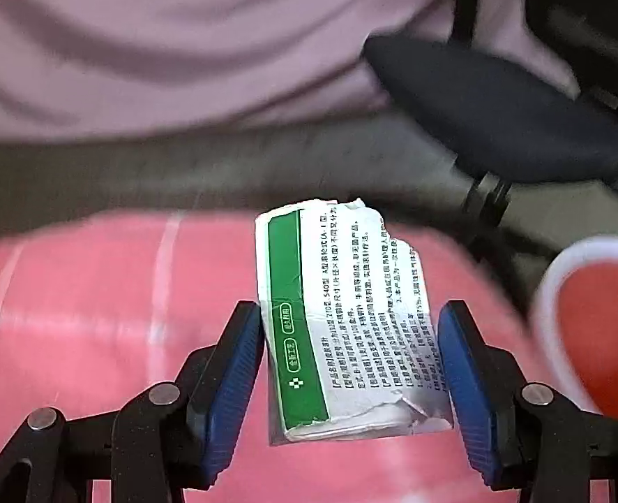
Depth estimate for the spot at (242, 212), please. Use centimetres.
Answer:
109.9
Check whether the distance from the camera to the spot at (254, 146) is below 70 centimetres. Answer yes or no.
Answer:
no
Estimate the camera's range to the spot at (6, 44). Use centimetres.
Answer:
67.3
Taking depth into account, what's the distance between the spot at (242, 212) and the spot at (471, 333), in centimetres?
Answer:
103.1
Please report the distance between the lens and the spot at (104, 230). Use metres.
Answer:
0.271
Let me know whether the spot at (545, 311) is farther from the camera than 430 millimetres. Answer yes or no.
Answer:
no
